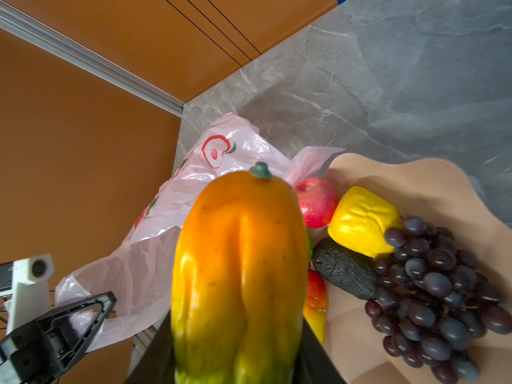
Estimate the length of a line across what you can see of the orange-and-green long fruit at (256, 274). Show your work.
Physical span ≈ 3.8 cm
Edge pixels: (173, 271), (306, 277)
Span in pixels = √((306 − 173)² + (277 − 271)²) = 133 px
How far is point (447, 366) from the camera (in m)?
0.18
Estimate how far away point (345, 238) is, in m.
0.24
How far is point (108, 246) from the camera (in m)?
0.68
